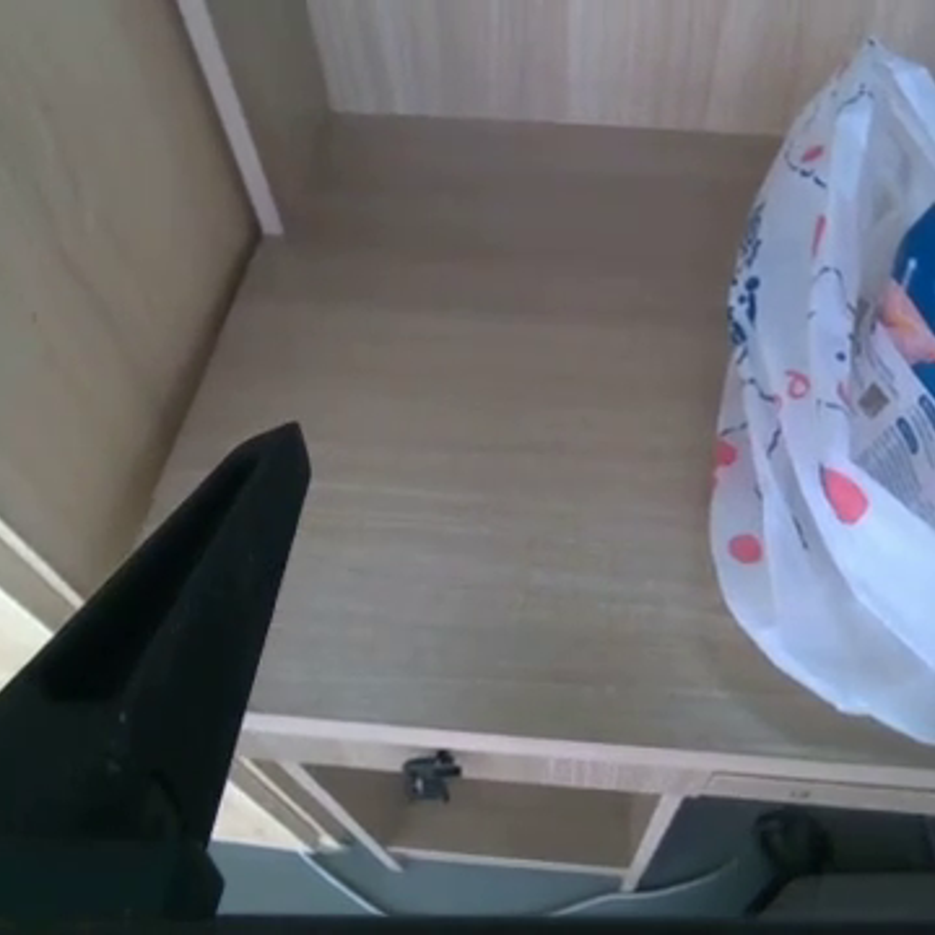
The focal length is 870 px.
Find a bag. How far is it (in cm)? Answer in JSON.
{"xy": [876, 601], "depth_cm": 38.0}
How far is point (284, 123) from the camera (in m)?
0.565
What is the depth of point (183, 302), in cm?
50.9
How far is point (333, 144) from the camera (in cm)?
64.0
